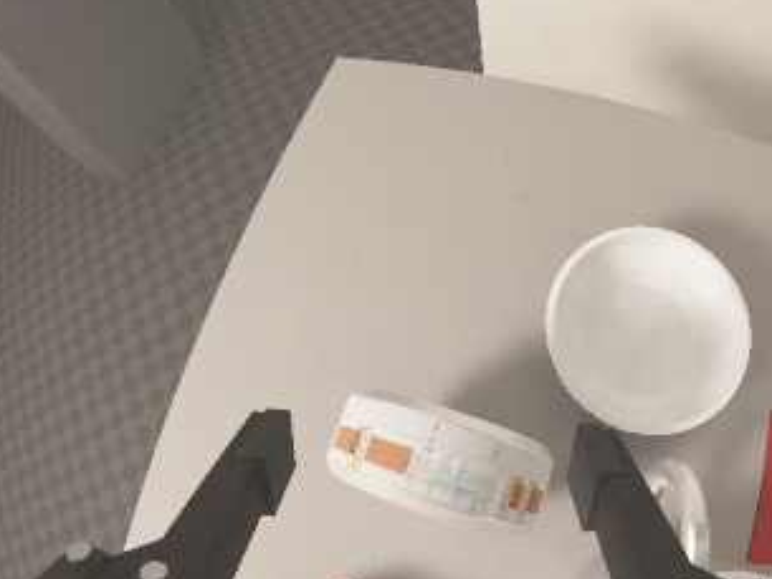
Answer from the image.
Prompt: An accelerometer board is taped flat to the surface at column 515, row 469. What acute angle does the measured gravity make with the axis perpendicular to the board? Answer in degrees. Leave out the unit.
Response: 43

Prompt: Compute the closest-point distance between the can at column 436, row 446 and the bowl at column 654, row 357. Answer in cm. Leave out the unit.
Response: 2.7

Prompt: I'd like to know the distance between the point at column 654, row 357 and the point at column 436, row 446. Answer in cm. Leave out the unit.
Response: 13.4

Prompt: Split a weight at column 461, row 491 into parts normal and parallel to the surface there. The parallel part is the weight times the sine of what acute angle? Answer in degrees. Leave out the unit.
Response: 20

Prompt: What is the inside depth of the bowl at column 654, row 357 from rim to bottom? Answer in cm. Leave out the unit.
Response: 2.3

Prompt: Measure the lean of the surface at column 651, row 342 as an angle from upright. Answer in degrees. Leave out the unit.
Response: 90

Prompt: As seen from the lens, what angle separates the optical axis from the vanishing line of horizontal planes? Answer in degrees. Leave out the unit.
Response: 65

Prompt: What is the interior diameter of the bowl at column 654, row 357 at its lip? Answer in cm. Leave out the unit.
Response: 9.2

